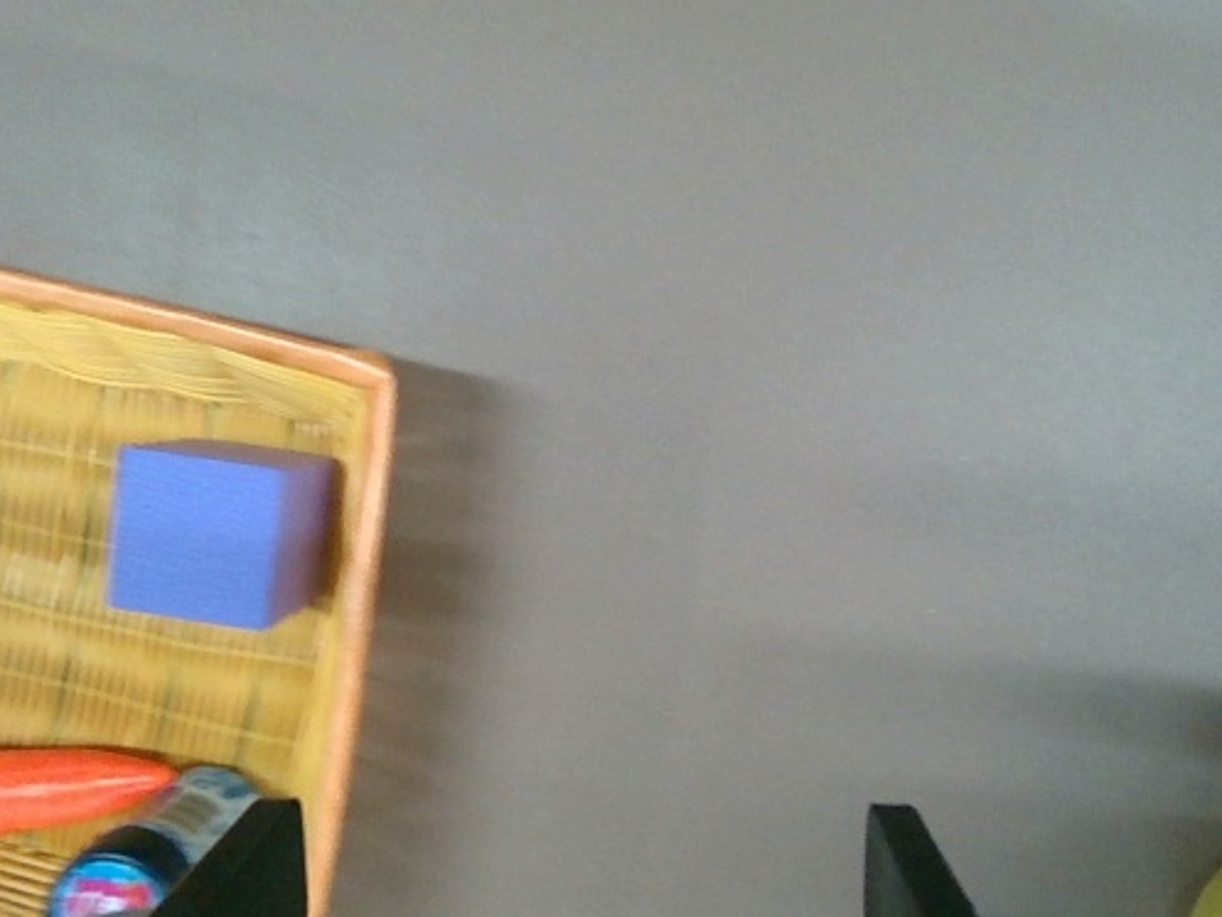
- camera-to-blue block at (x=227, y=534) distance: 341 millimeters
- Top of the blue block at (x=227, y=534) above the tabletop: 68 millimeters
